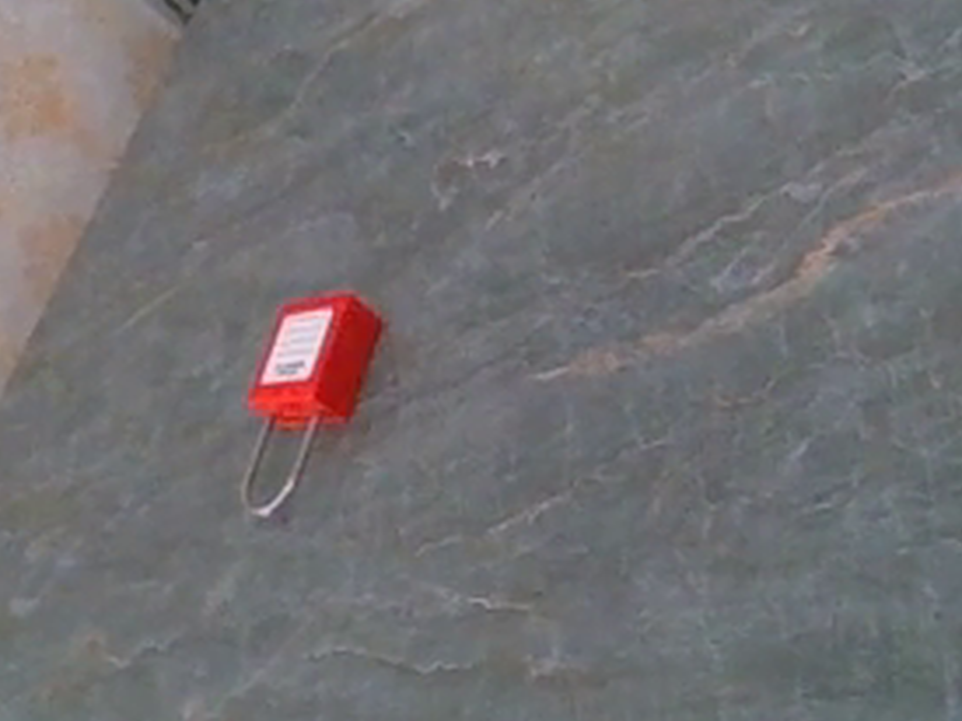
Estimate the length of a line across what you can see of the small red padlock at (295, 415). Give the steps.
True span ≈ 8.7 cm
Opposite edges: (260, 517), (338, 296)
Span in pixels = √((338 - 260)² + (517 - 296)²) = 234 px
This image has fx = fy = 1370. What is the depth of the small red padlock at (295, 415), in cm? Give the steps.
Distance from the camera = focal length · true span / span in pixels = 1370 · 8.7 / 234 = 50.9 cm
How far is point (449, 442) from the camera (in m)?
0.460
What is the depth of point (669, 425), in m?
0.402
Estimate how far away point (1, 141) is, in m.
0.782
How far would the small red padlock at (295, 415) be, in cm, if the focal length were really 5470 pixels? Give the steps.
Distance from the camera = focal length · true span / span in pixels = 5470 · 8.7 / 234 = 203.4 cm
